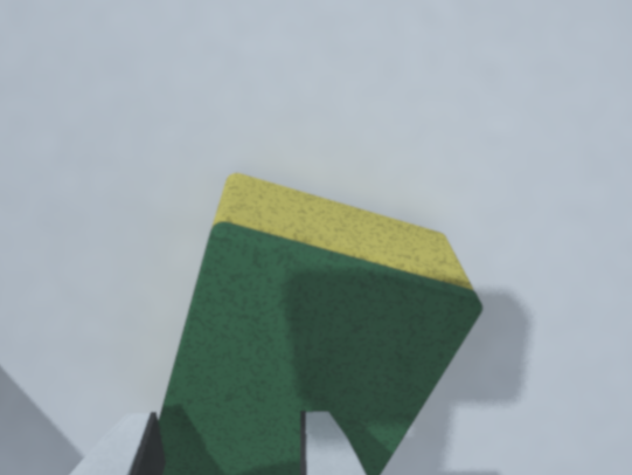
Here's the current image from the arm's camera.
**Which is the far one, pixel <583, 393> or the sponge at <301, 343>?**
pixel <583, 393>

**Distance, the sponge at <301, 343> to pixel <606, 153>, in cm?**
9 centimetres

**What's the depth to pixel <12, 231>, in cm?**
14 centimetres

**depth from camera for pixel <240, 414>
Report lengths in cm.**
13 centimetres

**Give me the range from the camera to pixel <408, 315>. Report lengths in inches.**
4 inches

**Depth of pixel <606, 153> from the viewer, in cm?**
13 centimetres

